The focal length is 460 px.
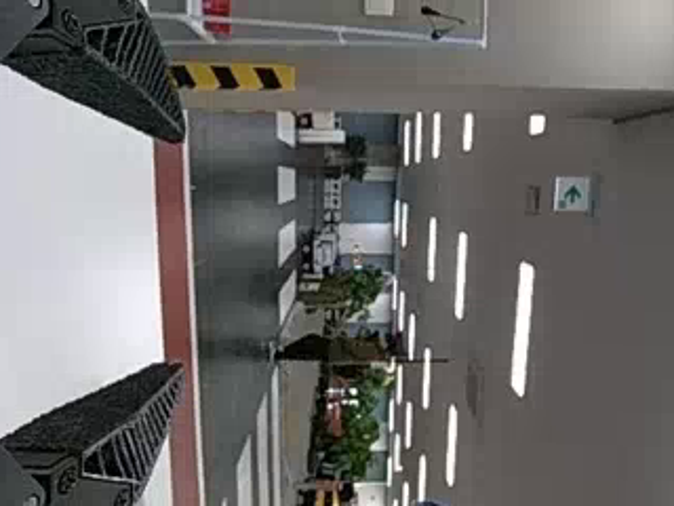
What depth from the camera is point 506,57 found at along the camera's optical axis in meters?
1.923

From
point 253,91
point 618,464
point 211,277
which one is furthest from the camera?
point 211,277

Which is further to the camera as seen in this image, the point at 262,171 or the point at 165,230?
the point at 262,171

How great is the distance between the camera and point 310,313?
9.410 metres

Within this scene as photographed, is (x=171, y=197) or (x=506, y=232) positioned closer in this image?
(x=171, y=197)

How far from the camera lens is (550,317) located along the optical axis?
362.5cm

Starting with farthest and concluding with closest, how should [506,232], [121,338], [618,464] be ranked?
1. [506,232]
2. [618,464]
3. [121,338]

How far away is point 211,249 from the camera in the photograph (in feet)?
12.033

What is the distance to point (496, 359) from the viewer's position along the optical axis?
4.954 m

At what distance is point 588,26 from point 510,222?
2844mm

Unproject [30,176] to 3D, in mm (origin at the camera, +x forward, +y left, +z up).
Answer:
(367, 239, 60)

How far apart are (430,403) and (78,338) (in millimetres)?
8626

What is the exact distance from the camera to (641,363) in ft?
8.077

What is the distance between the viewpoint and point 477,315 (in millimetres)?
5716

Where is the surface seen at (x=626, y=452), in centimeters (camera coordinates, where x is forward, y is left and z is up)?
(258.7, -171.4, -118.0)

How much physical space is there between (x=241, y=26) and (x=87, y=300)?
1796mm

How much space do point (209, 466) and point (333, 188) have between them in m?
8.575

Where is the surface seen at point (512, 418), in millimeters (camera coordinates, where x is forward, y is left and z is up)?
(4448, -1756, -1651)

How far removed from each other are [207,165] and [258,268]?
2035 mm

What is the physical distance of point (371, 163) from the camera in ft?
37.400

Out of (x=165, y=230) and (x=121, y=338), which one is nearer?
(x=121, y=338)

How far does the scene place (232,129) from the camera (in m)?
4.203

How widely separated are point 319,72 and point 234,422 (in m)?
3.465
